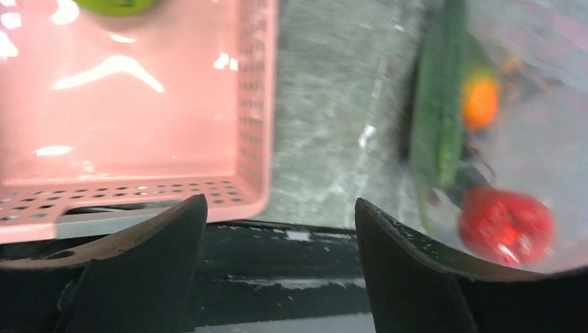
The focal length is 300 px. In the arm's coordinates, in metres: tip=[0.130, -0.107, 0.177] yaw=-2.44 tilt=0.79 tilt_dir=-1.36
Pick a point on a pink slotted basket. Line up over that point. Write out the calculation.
Pink slotted basket: at (137, 93)
Spot straight below the gripper: (216, 153)
Gap right in the image ≈ -0.066 m
Gap up in the image ≈ 0.058 m
Image right, in the arm's axes = (cos(yaw), sin(yaw)) = (cos(-2.44), sin(-2.44)) = (-0.764, -0.645)
Image up, in the arm's axes = (-sin(yaw), cos(yaw)) = (0.645, -0.764)
Move = gap right × image right + gap up × image up = -0.066 × (-0.764, -0.645) + 0.058 × (0.645, -0.764) = (0.088, -0.002) m
Goal = tip + move = (0.130, -0.107) + (0.088, -0.002) = (0.218, -0.109) m
Length of the move = √(0.088² + (-0.002)²) = 0.088 m
Lined up to begin with (within 0.02 m)? 0.088 ≥ 0.02, so no
